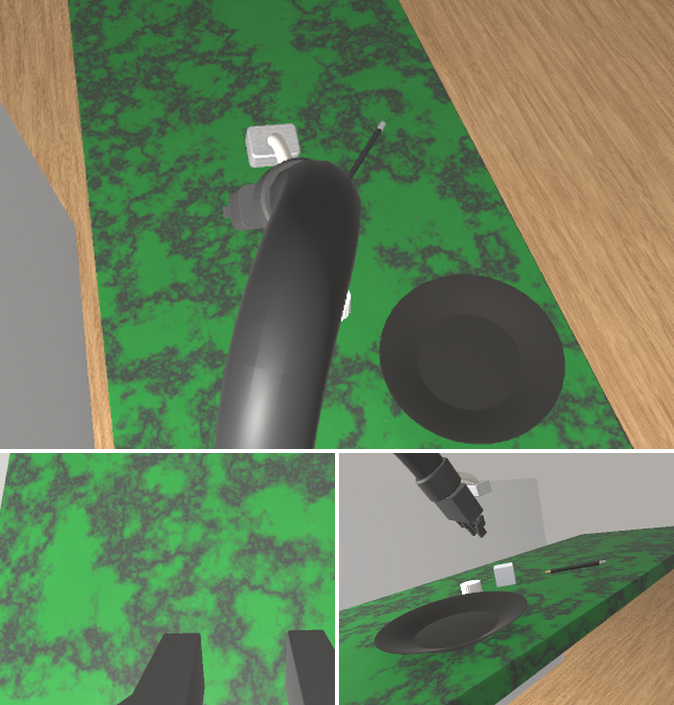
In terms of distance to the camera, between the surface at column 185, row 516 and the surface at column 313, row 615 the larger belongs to the surface at column 185, row 516.
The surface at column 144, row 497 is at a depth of 232 millimeters.
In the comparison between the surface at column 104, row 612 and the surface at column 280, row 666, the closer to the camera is the surface at column 280, row 666.
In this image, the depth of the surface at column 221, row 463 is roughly 209 millimeters.
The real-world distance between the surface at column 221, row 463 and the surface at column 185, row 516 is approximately 45 millimeters.
